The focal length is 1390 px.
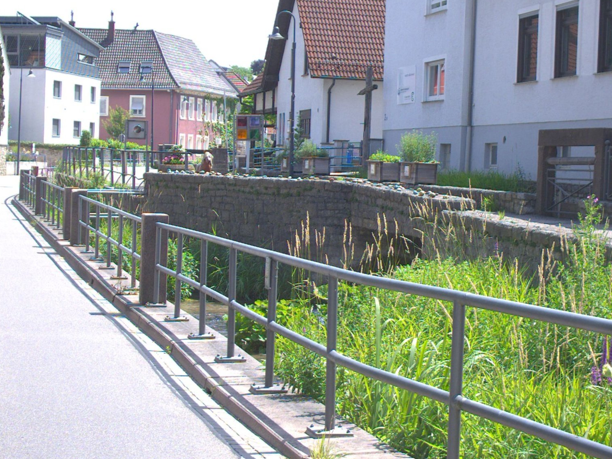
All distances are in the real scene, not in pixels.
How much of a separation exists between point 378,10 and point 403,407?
4915 cm

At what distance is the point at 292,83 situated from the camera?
6250 cm

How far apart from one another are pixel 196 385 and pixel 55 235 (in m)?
21.5

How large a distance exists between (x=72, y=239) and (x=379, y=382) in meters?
22.0

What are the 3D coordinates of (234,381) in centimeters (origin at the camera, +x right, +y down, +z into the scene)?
(-56, 117, 1080)

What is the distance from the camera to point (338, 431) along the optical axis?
26.4 ft

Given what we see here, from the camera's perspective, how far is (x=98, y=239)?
2762 centimetres

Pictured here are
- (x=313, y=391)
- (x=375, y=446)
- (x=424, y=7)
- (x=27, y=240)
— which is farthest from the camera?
(x=424, y=7)

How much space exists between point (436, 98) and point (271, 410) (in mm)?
34886

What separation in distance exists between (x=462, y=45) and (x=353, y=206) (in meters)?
18.7

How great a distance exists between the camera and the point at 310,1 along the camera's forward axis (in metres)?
59.7

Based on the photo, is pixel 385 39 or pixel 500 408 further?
pixel 385 39

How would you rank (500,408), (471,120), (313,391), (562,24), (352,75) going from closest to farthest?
(500,408), (313,391), (562,24), (471,120), (352,75)

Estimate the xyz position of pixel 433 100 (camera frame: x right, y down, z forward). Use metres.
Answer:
(4.01, -4.06, 44.01)

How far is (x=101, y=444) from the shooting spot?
8.33m

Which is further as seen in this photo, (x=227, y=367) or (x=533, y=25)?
(x=533, y=25)

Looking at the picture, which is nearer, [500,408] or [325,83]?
[500,408]

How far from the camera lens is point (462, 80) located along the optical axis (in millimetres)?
41147

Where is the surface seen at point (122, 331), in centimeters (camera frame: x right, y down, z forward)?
(-197, 108, 1491)

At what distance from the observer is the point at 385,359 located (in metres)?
9.13

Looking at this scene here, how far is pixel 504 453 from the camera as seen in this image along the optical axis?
698cm

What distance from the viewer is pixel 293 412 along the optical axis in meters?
9.38

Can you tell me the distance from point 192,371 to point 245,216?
13773 millimetres
